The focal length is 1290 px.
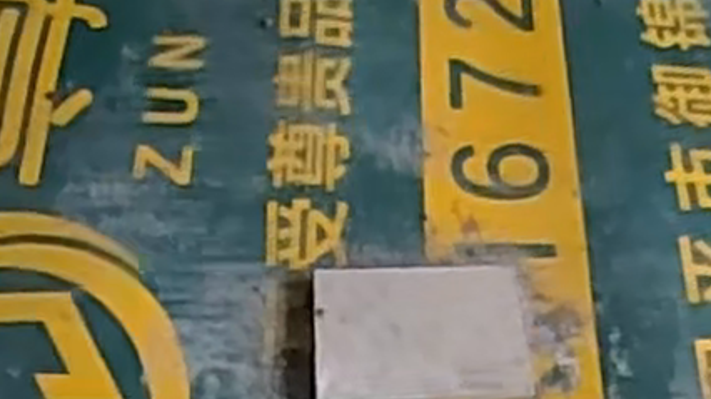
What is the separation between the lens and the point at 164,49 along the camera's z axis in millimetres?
567

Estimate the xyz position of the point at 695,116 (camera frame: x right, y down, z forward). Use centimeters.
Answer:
(15.2, -3.7, 56.9)

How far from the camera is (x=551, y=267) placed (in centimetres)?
52.1

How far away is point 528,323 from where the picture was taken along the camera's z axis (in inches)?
19.80

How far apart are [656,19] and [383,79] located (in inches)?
5.41

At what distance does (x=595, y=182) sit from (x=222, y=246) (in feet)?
0.521

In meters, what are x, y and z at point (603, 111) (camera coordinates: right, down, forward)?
(0.110, -0.039, 0.568)

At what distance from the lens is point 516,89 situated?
1.889 feet

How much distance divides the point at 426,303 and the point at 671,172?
0.129 metres

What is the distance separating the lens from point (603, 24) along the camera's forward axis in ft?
1.965

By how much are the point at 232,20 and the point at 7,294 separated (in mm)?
162

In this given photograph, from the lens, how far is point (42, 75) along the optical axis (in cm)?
56.3

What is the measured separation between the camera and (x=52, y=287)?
0.502 meters

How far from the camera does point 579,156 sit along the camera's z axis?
553mm

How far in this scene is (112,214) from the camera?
52.3cm

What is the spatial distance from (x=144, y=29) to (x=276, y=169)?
96 mm

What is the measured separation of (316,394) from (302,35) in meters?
0.177

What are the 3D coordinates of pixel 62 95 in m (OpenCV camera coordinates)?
(-0.125, -0.044, 0.556)
